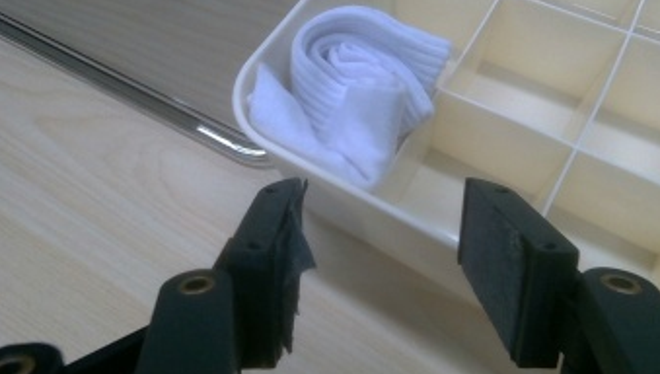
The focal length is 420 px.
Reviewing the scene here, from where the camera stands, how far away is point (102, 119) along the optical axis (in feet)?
0.827

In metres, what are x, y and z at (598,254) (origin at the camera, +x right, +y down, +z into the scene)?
(0.122, 0.030, 0.187)

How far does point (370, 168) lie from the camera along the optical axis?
0.147 metres

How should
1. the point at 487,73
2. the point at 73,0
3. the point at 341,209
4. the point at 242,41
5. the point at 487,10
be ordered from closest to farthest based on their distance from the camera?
the point at 341,209 < the point at 487,10 < the point at 487,73 < the point at 242,41 < the point at 73,0

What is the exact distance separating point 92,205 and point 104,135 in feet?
0.142

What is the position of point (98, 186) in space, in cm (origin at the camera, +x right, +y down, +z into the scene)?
(-12.7, -0.1, 23.5)

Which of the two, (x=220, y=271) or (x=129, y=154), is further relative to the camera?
(x=129, y=154)

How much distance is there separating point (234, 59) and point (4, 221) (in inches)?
6.06

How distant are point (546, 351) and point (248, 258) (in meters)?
0.054

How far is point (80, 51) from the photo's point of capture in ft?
0.899

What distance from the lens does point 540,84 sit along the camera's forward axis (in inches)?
8.74

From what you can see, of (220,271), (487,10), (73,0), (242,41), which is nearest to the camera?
(220,271)

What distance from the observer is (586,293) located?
64mm

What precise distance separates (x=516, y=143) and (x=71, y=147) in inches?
9.41

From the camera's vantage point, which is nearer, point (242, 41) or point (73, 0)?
point (242, 41)

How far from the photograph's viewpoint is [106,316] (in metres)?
0.207

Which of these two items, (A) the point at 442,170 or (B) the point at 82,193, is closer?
(A) the point at 442,170

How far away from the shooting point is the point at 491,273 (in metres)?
0.085

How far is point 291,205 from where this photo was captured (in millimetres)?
90

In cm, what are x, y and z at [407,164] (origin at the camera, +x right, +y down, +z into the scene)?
(3.6, -1.0, 19.5)

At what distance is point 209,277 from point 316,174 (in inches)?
2.82

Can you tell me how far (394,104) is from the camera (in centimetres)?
14.5

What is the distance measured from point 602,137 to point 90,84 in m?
0.293
